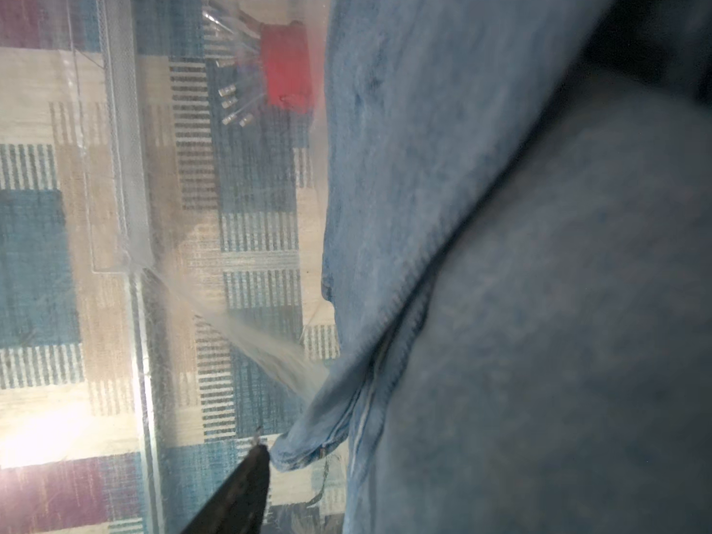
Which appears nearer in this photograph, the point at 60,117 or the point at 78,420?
the point at 60,117

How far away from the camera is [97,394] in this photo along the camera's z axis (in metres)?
0.635

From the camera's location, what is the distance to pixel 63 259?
0.606 m

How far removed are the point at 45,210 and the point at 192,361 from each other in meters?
0.351

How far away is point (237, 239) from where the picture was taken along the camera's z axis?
637mm

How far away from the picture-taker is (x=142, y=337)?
2.053 ft

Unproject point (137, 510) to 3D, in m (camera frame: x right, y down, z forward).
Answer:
(-0.438, 0.456, 0.666)

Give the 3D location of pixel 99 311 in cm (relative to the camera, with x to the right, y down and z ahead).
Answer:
(-47.2, 7.7, 62.1)

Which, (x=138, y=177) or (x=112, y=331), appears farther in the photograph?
(x=112, y=331)

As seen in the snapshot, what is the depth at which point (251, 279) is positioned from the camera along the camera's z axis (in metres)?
0.649

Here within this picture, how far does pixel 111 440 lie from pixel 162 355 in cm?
18.4

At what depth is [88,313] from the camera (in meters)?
0.620

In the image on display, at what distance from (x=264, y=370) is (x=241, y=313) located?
0.394 feet

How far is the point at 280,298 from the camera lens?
66.0cm

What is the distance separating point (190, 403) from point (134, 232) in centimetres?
32.4

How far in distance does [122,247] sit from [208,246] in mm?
145

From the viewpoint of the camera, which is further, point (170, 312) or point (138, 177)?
point (170, 312)

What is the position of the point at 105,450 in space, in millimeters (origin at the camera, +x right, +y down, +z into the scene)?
(-483, 333, 648)

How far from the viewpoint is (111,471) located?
65.3cm

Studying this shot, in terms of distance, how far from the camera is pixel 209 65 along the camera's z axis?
59.8 centimetres

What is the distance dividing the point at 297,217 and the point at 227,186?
13.7 cm
